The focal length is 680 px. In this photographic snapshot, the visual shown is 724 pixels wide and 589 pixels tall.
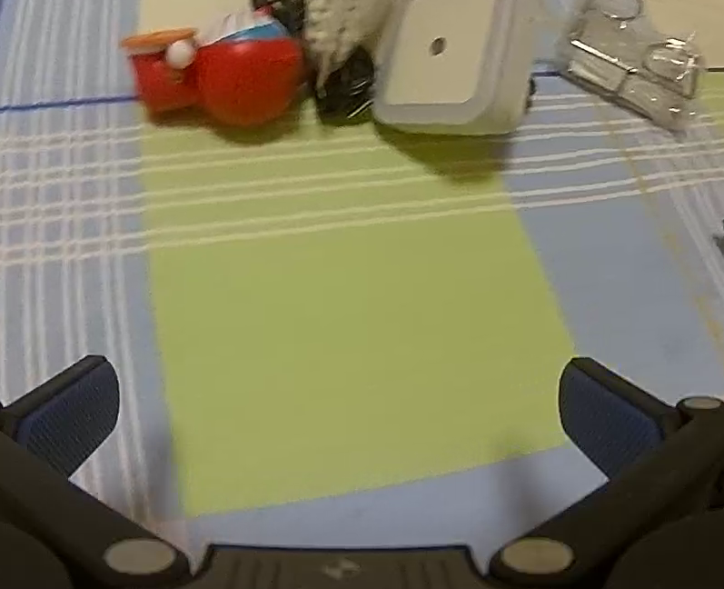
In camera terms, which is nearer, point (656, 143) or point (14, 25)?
point (14, 25)

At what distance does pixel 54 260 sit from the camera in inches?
8.99

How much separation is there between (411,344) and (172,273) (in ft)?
0.291

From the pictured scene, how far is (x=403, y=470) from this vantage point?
0.714 feet

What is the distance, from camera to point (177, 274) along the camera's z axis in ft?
0.774

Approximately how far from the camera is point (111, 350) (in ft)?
0.716

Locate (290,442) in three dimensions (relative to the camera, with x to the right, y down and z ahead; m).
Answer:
(-0.023, 0.048, 0.216)

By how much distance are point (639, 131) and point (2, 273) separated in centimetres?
29.3

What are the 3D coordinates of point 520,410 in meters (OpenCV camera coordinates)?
(0.056, 0.042, 0.234)

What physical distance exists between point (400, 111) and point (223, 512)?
0.164 meters

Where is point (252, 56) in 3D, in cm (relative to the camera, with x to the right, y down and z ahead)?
(-4.1, -8.8, 23.8)

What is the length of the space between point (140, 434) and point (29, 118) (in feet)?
0.470

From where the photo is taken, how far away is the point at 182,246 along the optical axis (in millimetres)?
241

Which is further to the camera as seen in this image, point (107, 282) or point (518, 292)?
point (518, 292)

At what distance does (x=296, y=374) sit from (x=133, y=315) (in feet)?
0.196

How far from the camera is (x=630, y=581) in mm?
59

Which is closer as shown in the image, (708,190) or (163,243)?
(163,243)

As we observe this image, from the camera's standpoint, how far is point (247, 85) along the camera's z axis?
243 mm

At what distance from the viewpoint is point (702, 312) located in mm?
267

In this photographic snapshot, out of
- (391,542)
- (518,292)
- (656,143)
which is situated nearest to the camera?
(391,542)

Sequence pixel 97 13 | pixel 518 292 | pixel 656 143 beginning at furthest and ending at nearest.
1. pixel 656 143
2. pixel 97 13
3. pixel 518 292

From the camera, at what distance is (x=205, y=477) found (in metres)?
0.205

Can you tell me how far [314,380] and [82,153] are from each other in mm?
130
